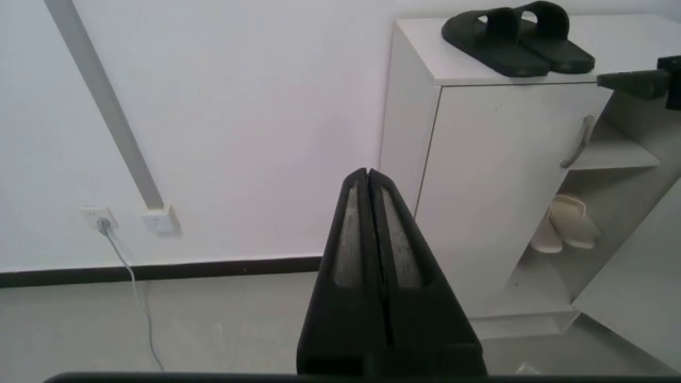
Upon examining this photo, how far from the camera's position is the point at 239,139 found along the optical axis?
854mm

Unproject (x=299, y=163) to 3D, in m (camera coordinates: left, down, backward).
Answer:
(0.097, -0.087, -0.916)

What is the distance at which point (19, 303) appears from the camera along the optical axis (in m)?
1.083

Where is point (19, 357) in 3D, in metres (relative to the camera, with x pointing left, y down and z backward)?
(0.910, 0.468, -0.985)

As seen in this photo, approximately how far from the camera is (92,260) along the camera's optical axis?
3.525 feet

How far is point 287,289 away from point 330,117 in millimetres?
611

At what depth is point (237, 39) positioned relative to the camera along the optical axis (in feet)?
2.335

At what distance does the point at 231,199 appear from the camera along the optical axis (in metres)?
0.970

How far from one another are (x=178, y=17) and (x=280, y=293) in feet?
2.729

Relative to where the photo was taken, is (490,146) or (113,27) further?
(113,27)

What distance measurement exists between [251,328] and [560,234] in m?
0.918

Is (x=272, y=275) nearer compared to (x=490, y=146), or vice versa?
(x=490, y=146)

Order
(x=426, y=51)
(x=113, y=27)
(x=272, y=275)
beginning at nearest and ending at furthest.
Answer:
(x=426, y=51) → (x=113, y=27) → (x=272, y=275)

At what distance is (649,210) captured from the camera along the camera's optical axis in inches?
28.55

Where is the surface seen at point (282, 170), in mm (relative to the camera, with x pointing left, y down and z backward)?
(144, -68, -926)

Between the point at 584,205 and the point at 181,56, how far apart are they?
105.9 cm

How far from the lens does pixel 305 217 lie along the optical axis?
1043 mm

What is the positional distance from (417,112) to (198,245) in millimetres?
812

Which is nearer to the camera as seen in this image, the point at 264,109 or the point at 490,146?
the point at 490,146

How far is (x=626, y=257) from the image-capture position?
0.816 meters

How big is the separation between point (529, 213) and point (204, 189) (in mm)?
794

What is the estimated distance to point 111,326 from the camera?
105.1cm

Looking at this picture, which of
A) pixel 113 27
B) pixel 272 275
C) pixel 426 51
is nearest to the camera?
pixel 426 51
